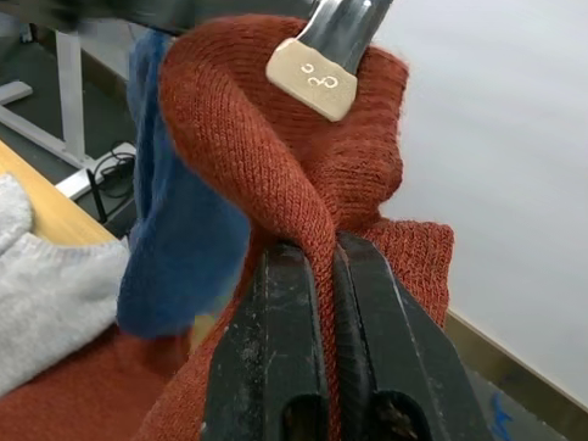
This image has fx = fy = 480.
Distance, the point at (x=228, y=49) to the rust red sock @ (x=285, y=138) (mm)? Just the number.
24
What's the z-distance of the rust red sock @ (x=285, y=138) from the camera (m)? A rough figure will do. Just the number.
0.11
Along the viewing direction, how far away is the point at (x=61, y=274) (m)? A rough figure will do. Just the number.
0.28
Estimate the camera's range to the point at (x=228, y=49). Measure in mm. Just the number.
106
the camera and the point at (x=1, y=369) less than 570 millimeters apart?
Yes.
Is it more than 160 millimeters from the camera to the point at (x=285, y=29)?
No.
